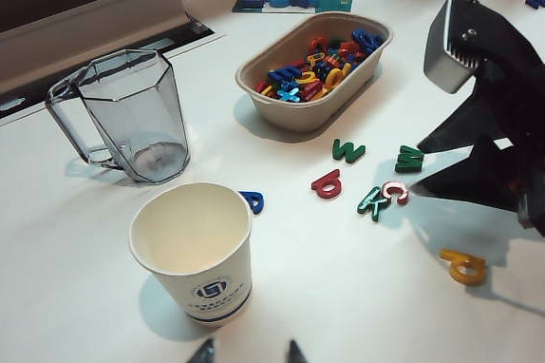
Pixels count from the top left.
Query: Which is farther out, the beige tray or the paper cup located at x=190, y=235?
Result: The beige tray.
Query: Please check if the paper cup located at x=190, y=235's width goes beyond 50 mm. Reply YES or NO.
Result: YES.
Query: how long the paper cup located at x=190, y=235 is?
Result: Approx. 96 mm.
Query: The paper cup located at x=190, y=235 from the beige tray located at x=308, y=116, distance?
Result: Approx. 175 mm.
